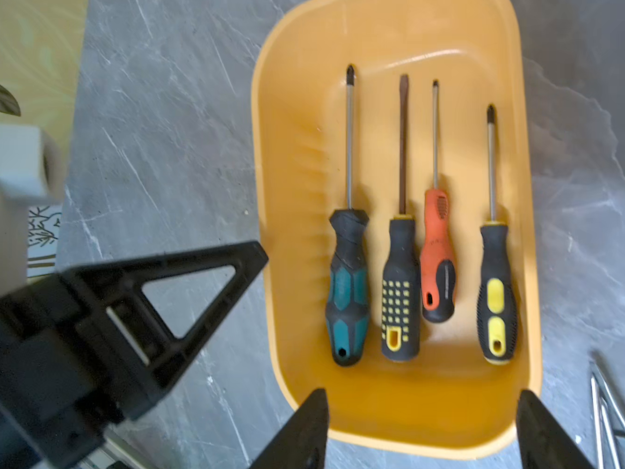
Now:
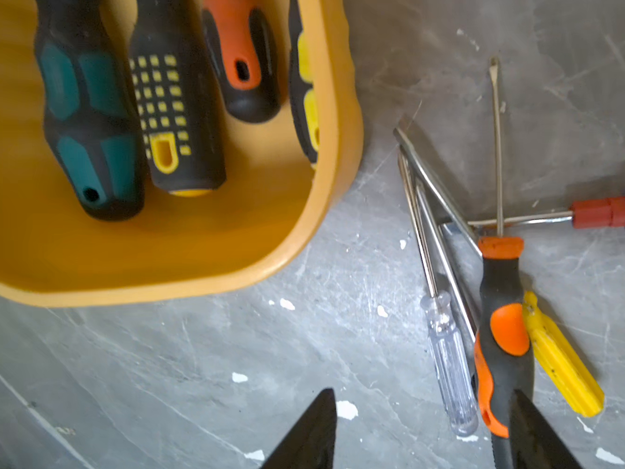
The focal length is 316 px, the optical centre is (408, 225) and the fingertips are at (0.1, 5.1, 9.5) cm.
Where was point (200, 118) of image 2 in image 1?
[415, 319]
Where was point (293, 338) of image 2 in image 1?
out of view
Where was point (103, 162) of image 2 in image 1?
[353, 334]
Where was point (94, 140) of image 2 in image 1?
[352, 322]
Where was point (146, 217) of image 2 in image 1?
[364, 365]
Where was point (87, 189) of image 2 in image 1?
[340, 349]
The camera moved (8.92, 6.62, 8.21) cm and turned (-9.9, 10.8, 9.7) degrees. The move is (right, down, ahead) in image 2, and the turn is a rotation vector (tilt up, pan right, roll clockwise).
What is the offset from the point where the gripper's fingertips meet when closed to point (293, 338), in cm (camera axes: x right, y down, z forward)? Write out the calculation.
Match in image 1: out of view, so can't triangulate
Depth by eye ≈ 18.2 cm
Right of the camera ≈ -6.7 cm
Down from the camera ≈ 6.1 cm
From the fingertips = (right, down, depth) - fingertips = (-6.7, 6.1, 18.2) - (0.1, 5.1, 9.5) = (-6.8, 1.0, 8.7) cm
If I closed now, would that point be between the fingertips? no
